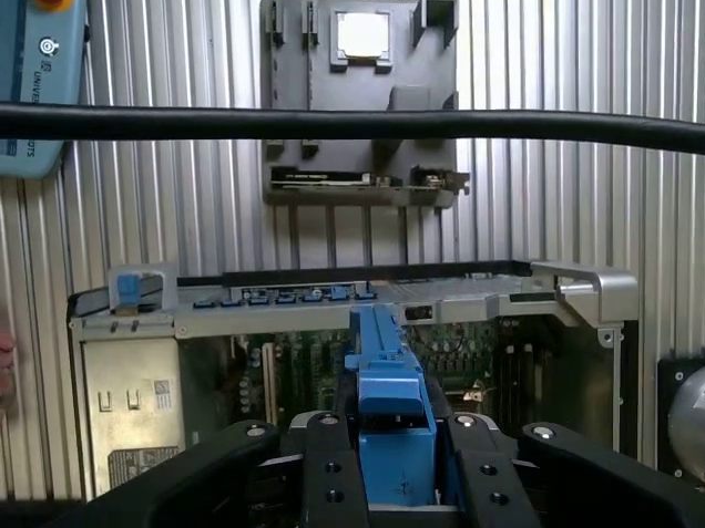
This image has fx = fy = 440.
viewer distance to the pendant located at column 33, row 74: 418 mm
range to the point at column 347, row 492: 79 mm
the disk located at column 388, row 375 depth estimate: 123 mm
